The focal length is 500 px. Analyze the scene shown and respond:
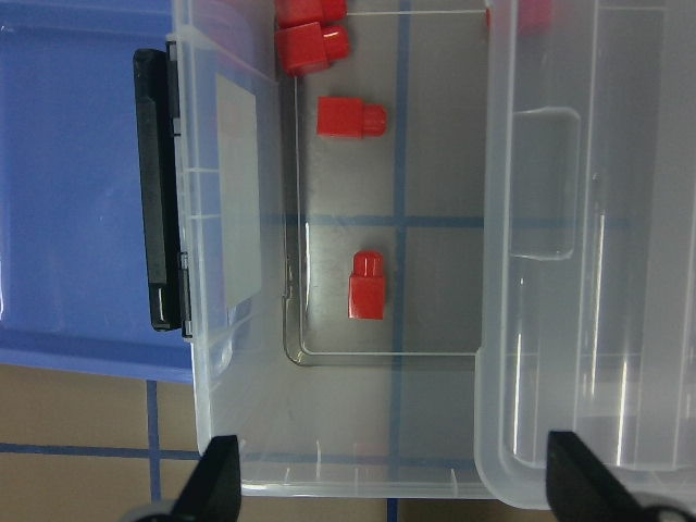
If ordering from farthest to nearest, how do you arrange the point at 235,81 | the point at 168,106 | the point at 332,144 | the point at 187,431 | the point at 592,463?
the point at 187,431
the point at 332,144
the point at 235,81
the point at 168,106
the point at 592,463

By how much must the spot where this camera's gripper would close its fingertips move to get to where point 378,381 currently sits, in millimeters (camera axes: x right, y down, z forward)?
(14, 55, 321)

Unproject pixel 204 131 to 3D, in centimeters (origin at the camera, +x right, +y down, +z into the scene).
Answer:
(-8.5, -7.7, 29.5)

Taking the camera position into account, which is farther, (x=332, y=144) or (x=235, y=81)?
(x=332, y=144)

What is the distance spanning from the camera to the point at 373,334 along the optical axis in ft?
1.559

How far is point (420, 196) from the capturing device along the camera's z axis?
1.493 feet

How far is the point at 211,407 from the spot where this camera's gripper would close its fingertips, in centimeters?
18.7

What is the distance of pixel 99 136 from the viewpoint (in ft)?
1.502

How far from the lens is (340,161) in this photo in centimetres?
45.3

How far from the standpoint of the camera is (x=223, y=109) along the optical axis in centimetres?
32.1

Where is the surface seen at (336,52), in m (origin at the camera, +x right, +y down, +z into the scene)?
(-0.012, -0.175, 0.419)

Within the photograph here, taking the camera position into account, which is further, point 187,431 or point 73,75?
point 187,431

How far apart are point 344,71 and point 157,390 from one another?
13.72 inches

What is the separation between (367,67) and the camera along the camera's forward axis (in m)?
0.439

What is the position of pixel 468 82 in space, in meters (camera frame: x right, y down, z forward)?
(0.102, -0.157, 0.438)

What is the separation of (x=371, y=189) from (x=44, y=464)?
0.430 metres

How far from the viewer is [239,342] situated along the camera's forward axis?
361 millimetres

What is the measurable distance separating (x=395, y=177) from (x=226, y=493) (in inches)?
14.05

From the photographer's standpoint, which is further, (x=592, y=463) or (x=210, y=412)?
(x=210, y=412)

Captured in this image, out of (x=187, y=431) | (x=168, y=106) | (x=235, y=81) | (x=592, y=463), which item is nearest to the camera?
(x=592, y=463)

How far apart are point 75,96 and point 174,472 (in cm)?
37.1

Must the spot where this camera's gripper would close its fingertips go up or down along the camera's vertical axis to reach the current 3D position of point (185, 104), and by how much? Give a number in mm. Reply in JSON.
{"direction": "up", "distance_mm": 147}

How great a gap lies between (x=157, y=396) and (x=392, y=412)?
0.752 feet

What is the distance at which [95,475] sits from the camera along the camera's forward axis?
1.669 feet

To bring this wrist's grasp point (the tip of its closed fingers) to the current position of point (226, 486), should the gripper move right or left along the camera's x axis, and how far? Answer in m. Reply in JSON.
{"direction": "left", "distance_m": 0.045}

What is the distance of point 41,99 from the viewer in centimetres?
45.6

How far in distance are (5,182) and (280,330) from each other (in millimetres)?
290
